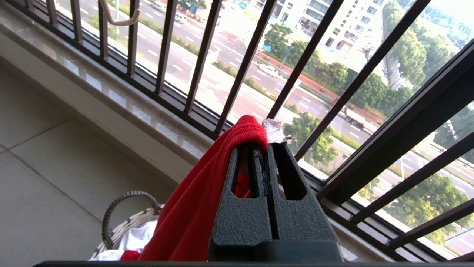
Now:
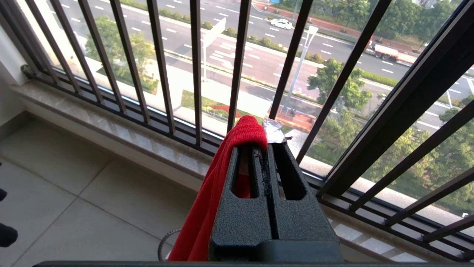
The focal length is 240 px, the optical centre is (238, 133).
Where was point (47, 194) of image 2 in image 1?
out of view
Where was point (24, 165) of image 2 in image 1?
out of view
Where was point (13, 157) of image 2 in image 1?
out of view
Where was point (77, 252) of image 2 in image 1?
out of view
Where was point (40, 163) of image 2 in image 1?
out of view
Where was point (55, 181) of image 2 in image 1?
out of view
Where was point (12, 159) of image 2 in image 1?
out of view
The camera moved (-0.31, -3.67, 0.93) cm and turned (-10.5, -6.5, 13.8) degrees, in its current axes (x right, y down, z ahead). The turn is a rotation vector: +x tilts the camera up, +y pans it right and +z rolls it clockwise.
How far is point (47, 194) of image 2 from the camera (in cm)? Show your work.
In image 1: out of view, so can't triangulate
Estimated depth ≈ 87.5 cm
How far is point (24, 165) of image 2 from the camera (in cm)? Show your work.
In image 1: out of view, so can't triangulate
Estimated depth ≈ 93.1 cm
